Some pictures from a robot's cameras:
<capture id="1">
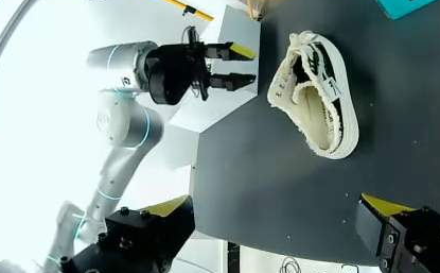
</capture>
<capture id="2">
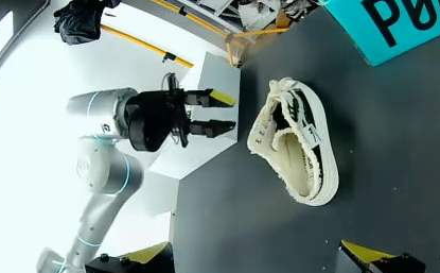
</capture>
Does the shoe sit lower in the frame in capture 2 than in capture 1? Yes.
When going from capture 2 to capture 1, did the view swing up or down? Down.
